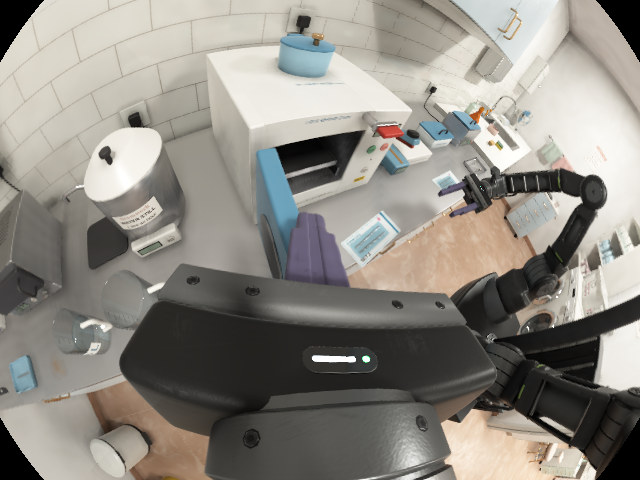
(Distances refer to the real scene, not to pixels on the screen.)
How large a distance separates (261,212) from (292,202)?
111 mm

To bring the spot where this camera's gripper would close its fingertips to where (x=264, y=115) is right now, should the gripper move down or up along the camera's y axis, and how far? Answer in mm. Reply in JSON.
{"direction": "up", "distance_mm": 168}

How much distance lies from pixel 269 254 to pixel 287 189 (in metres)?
0.120

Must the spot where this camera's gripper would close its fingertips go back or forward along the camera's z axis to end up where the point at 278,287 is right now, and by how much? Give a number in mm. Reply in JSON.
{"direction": "back", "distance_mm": 114}

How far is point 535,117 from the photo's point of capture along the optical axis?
1.540 metres

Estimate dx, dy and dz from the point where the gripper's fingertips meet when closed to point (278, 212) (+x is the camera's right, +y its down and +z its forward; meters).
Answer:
(-0.037, -0.019, 0.055)

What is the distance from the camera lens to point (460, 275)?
1.712 meters

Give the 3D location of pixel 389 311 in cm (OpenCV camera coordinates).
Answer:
(2.4, 2.4, 7.0)

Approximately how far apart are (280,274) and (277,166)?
0.140 metres

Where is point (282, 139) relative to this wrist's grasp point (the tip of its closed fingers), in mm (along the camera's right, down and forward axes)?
(-48, -143, 127)

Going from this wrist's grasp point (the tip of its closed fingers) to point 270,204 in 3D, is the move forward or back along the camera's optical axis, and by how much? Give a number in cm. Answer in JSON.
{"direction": "forward", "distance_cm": 6.3}

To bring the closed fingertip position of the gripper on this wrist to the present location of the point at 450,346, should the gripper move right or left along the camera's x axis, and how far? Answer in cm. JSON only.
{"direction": "right", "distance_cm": 5.1}

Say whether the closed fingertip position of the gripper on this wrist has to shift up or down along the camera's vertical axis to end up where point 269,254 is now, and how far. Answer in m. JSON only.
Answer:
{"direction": "down", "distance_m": 0.034}

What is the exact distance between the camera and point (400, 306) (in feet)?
0.238

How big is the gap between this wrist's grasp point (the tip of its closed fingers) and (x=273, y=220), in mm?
81

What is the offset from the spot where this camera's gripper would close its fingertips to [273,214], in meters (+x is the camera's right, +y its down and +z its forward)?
(-0.043, -0.017, 0.058)

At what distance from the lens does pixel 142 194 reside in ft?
0.967

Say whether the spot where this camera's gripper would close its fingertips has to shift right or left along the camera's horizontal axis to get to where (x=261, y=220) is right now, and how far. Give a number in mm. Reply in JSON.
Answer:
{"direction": "left", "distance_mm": 81}

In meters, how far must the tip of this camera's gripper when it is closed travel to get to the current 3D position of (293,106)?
0.230

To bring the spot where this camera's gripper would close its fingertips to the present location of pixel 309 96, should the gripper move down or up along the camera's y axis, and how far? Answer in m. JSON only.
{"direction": "up", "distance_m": 0.235}
